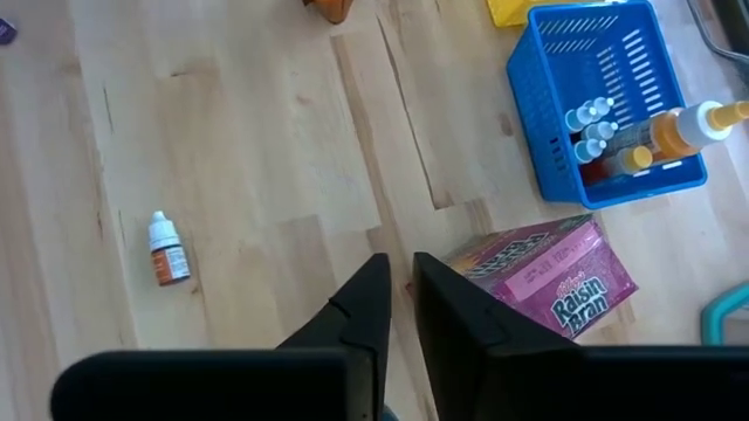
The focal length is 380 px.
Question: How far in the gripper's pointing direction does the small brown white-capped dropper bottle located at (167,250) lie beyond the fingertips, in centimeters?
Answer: 11.8 cm

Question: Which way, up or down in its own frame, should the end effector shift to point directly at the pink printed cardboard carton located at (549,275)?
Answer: down

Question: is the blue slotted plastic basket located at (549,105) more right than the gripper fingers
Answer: yes

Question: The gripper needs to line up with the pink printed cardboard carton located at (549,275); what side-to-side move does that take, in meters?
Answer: right: 0.068 m

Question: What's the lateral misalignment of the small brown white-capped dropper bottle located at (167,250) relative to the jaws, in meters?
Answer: left: 0.139 m

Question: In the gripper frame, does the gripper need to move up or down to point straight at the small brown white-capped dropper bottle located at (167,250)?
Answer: down

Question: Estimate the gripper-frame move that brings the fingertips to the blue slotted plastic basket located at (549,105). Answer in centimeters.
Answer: right: 11.8 cm, then up: 2.9 cm, then forward: 18.9 cm

